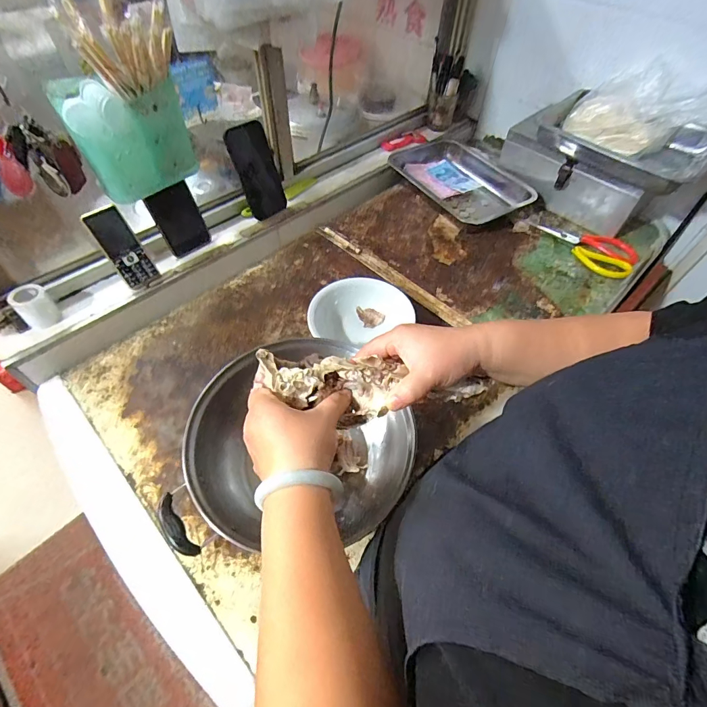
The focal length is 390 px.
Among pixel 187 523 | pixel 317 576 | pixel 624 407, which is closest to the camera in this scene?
pixel 624 407

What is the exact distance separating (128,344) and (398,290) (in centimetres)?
45.8

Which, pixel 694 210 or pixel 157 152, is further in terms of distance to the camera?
pixel 694 210

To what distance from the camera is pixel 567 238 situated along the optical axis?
2.690 ft

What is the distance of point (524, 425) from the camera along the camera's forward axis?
0.279m

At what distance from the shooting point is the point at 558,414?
0.255 metres

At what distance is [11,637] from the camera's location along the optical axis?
109.4 centimetres

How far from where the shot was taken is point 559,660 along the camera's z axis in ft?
0.467

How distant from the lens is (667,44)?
2.403 feet

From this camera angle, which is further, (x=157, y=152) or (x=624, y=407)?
(x=157, y=152)

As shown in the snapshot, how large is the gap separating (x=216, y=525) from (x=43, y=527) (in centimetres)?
141.2

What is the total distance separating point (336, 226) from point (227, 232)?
9.00 inches

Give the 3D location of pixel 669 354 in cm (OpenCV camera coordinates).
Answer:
(19.8, 0.1, 24.2)

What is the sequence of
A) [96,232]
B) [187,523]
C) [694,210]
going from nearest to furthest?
[187,523] → [96,232] → [694,210]

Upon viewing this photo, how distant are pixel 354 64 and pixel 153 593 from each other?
127.0 cm

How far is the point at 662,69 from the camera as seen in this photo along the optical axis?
0.751 meters

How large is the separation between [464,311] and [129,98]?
578 mm

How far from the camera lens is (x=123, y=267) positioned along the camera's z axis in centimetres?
63.1

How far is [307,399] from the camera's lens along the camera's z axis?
15.23 inches

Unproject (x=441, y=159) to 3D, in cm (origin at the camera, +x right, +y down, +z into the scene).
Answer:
(22.1, -49.1, 97.2)

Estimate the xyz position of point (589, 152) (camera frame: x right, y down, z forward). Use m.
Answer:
(0.440, -0.374, 0.717)

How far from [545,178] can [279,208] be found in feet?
1.960

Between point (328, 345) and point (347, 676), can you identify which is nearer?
point (347, 676)
